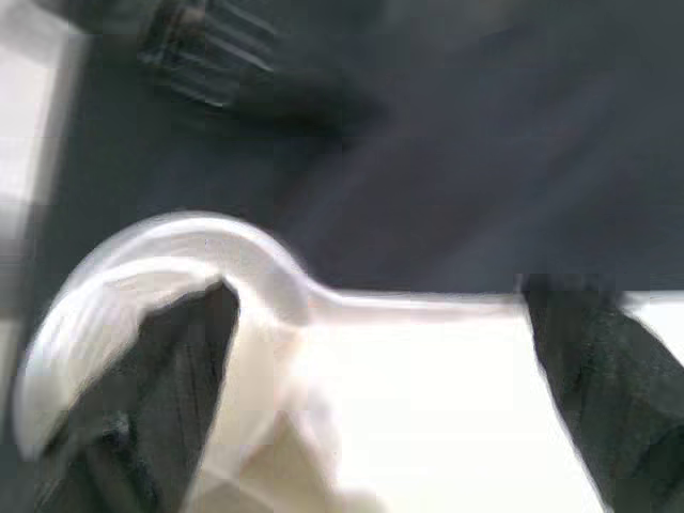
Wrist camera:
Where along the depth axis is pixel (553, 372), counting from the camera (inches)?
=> 3.4 inches
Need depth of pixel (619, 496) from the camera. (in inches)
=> 2.7 inches
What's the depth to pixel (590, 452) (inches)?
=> 3.0 inches
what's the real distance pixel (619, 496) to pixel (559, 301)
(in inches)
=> 1.4 inches
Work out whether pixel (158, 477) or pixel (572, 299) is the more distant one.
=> pixel (572, 299)
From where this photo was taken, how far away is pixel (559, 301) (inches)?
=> 3.5 inches
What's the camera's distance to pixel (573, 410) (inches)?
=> 3.1 inches
